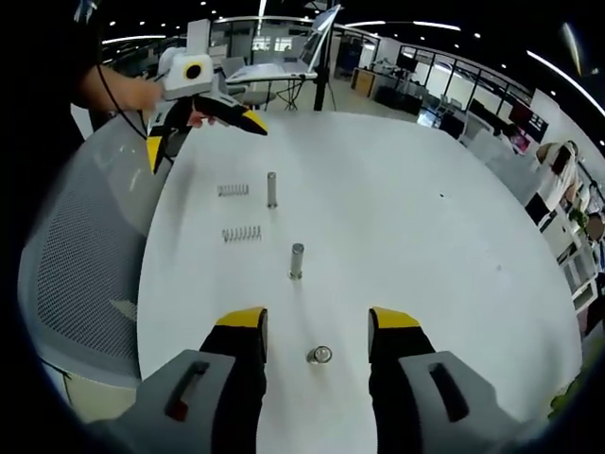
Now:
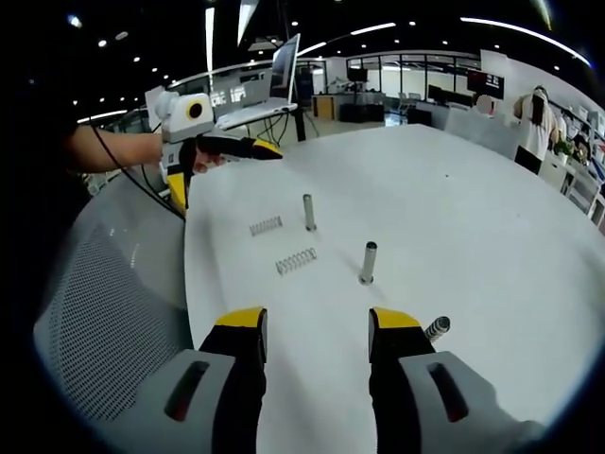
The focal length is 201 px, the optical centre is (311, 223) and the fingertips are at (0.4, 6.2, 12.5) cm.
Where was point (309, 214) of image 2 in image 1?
[271, 192]
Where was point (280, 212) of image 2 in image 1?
[251, 180]
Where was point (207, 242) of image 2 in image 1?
[183, 191]
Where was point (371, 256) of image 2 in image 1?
[297, 258]
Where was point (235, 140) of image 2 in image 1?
[228, 106]
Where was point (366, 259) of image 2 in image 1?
[292, 259]
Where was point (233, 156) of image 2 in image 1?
[222, 121]
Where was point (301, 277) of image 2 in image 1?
[240, 251]
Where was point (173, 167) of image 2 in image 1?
[156, 128]
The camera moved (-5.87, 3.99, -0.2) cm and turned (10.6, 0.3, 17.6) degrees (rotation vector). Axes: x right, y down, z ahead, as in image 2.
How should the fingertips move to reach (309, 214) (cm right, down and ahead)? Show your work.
Match in image 1: (271, 192)
Lens distortion: small
With the camera's turn undone = (271, 192) rotated by (-10.6, -0.3, -17.6) degrees = (268, 242)
Disparity in x = 268 − 309 = -41 px
Pixels from centre = 268 − 311 = -43 px
Depth = (focal length × move right − pixels from centre × move ahead) ÷ disparity = (201 × (-5.87) − (-43) × (-0.2)) ÷ (-41) = (-1179.87 − 8.6) ÷ (-41) = -1188.47 ÷ (-41) = 29.0 cm
Right of the camera = (x − centre x) × depth ÷ focal length = (309 − 311) × 29.0 ÷ 201 = -0.3 cm
Down from the camera = (y − centre y) × depth ÷ focal length = (214 − 223) × 29.0 ÷ 201 = -1.3 cm
Offset = (right, down, depth) − fingertips = (-0.3, -1.3, 29.0) − (0.4, 6.2, 12.5) = (-0.7, -7.5, 16.5) cm
Between the fingers? no
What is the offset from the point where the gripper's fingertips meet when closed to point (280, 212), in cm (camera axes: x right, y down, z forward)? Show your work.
Match in image 1: (251, 180)
Lens distortion: small
With the camera's turn undone = (251, 180) rotated by (-10.6, -0.3, -17.6) degrees = (246, 237)
Disparity in x = 246 − 280 = -34 px
Pixels from centre = 246 − 311 = -65 px
Depth = (focal length × move right − pixels from centre × move ahead) ÷ disparity = (201 × (-5.87) − (-65) × (-0.2)) ÷ (-34) = (-1179.87 − 13) ÷ (-34) = -1192.87 ÷ (-34) = 35.1 cm
Right of the camera = (x − centre x) × depth ÷ focal length = (280 − 311) × 35.1 ÷ 201 = -5.4 cm
Down from the camera = (y − centre y) × depth ÷ focal length = (212 − 223) × 35.1 ÷ 201 = -1.9 cm
Offset = (right, down, depth) − fingertips = (-5.4, -1.9, 35.1) − (0.4, 6.2, 12.5) = (-5.8, -8.1, 22.6) cm
Between the fingers? no
